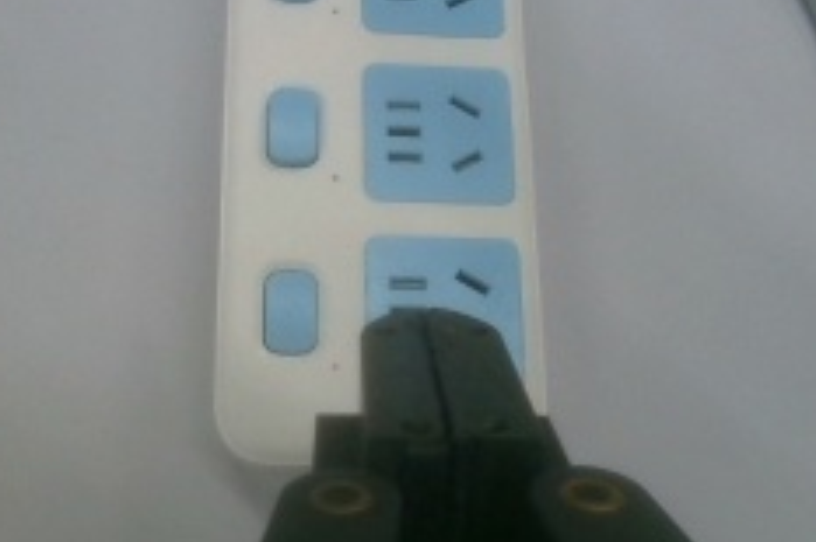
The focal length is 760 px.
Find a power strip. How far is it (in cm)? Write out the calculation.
Position in the image: (386, 166)
Opposite edges: (222, 183), (530, 183)
Size in the image = 530 - 222 = 308 px
Real size ~ 7.0 cm
Distance = focal length * real size / size in the image = 760 * 7.0 / 308 = 17.3 cm
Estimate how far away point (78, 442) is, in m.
0.180
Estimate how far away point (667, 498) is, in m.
0.190
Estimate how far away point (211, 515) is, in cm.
17.9
